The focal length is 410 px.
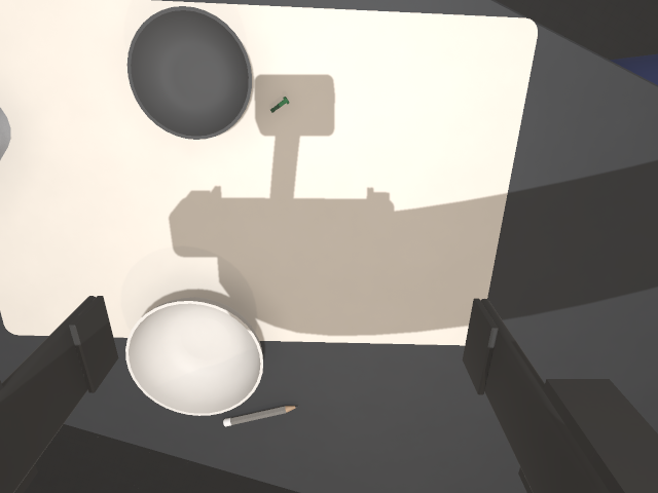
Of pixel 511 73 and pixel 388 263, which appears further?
pixel 388 263

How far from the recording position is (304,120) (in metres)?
0.391

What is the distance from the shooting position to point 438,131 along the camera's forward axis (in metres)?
0.397

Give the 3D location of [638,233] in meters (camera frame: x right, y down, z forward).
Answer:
(0.329, -0.014, 0.438)

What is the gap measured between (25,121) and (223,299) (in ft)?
0.830

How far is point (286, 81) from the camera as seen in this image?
1.244ft

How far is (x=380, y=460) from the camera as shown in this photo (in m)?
0.541

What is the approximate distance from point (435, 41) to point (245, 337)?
1.162 feet

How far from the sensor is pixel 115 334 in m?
0.467

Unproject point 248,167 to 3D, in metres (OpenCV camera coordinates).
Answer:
(-0.079, -0.077, 0.406)

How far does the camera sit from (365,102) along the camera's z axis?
387 millimetres

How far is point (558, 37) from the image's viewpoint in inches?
14.62

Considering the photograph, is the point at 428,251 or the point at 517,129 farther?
the point at 428,251

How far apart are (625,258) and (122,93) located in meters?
0.539

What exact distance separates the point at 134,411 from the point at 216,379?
0.123 metres

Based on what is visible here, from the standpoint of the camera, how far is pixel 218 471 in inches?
67.76

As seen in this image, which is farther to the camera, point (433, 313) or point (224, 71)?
point (433, 313)

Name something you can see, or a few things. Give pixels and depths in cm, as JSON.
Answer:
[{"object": "bowl", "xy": [189, 73], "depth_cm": 37.2}, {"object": "pencil", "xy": [258, 415], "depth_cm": 50.2}, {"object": "bolt", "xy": [280, 104], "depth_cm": 38.1}]
